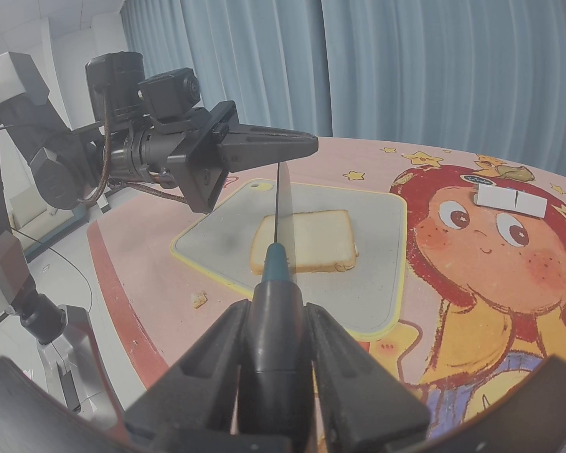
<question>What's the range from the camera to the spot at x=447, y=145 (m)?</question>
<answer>0.669 m</answer>
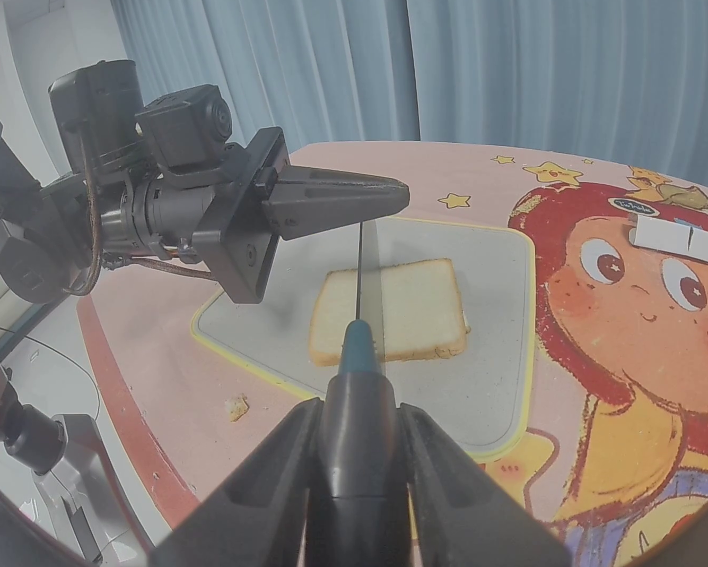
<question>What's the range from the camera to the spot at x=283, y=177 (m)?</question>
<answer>0.139 m</answer>
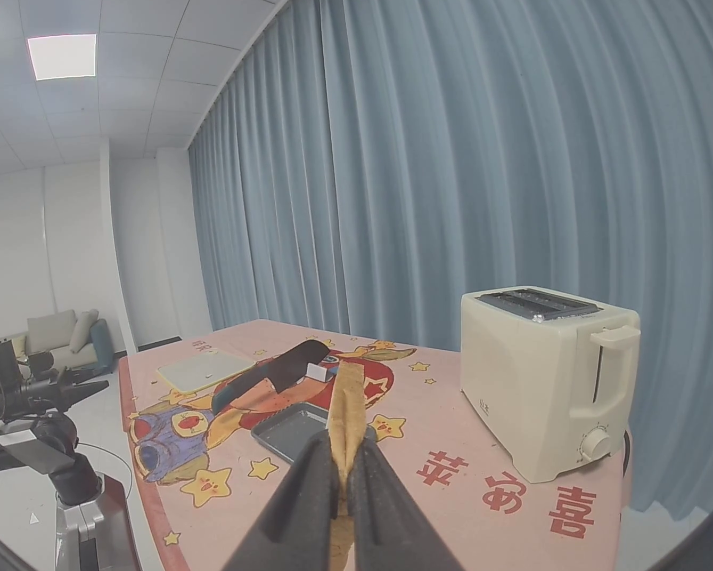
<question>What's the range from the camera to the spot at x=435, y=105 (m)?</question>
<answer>0.936 m</answer>
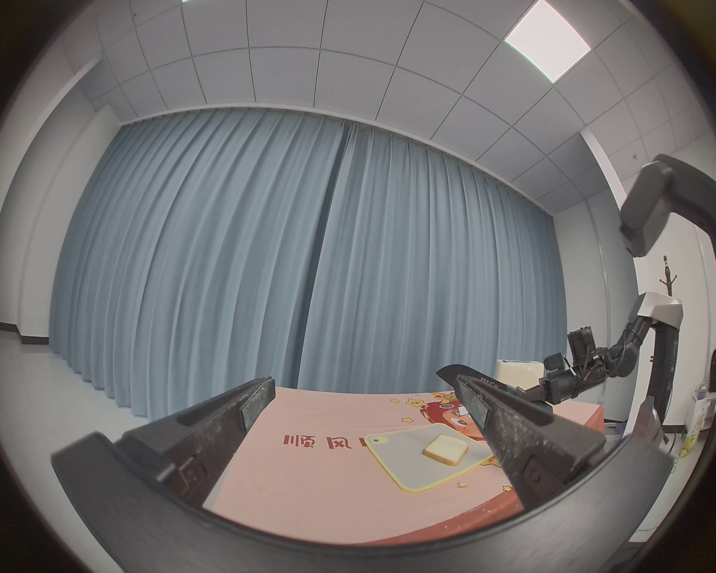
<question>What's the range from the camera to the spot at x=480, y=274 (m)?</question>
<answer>1.521 m</answer>
